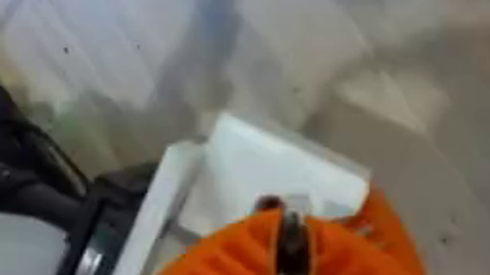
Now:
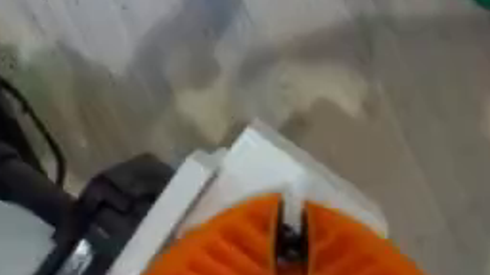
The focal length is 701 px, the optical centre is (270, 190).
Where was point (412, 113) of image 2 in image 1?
[421, 93]
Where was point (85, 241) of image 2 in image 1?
[98, 246]
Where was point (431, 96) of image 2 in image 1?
[437, 73]
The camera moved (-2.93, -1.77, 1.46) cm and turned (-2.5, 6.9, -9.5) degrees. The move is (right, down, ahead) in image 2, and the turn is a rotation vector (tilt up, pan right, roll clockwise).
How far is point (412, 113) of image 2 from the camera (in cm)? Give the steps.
In image 1: (421, 93)
Lens distortion: small
Without the rotation = (421, 93) rotated by (2.5, -6.9, 9.5) degrees = (352, 83)
Disparity in x = 352 - 412 = -60 px
Pixels from centre = 352 - 270 = 82 px
Depth = (focal length * move right - pixels from centre * move ahead) / disparity = (701 * (-2.93) - 82 * 1.46) / (-60) = (-2053.93 - 119.72) / (-60) = -2173.65 / (-60) = 36.2 cm
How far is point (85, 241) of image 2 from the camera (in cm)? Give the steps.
In image 1: (98, 246)
Lens distortion: small
Without the rotation = (98, 246) rotated by (2.5, -6.9, 9.5) degrees = (1, 180)
Disparity in x = 1 - 85 = -84 px
Pixels from centre = 1 - 270 = -269 px
Depth = (focal length * move right - pixels from centre * move ahead) / disparity = (701 * (-2.93) - (-269) * 1.46) / (-84) = (-2053.93 - (-392.74)) / (-84) = -1661.19 / (-84) = 19.8 cm
